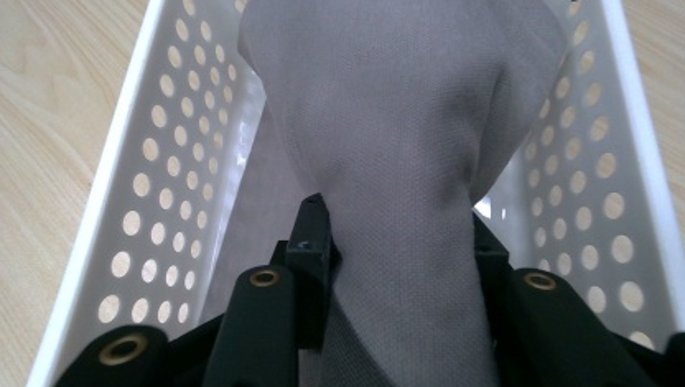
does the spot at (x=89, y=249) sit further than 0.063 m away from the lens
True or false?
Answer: true
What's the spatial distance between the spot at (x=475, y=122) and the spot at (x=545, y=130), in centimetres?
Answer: 10.2 cm or so.
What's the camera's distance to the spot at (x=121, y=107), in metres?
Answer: About 0.121 m from the camera.
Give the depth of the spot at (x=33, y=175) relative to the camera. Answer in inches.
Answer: 8.1 in.
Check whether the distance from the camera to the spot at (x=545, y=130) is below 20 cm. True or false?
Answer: true
